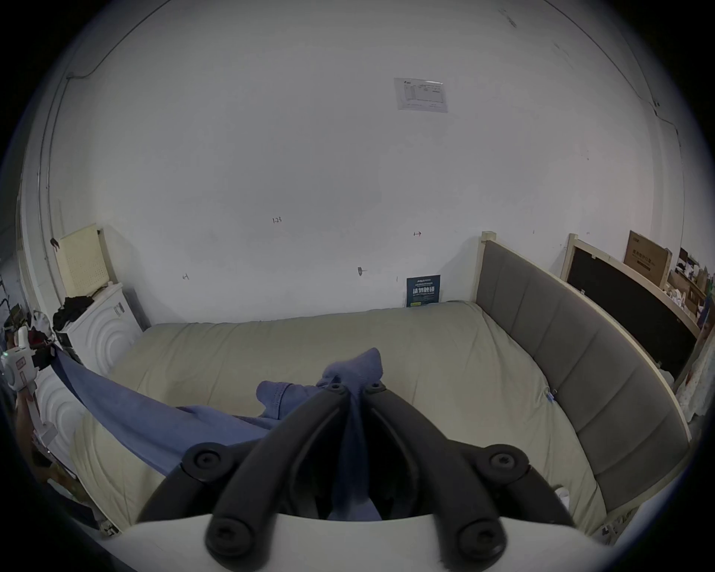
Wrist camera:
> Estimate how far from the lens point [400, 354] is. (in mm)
Roughly 720 millimeters from the viewpoint.
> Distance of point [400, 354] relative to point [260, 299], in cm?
73.5 centimeters
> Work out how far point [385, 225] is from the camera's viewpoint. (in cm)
It's 89.3 centimeters away.
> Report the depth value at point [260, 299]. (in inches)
Approximately 39.8 inches.
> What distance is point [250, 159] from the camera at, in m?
Approximately 0.723 meters.
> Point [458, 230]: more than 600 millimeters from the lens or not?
yes
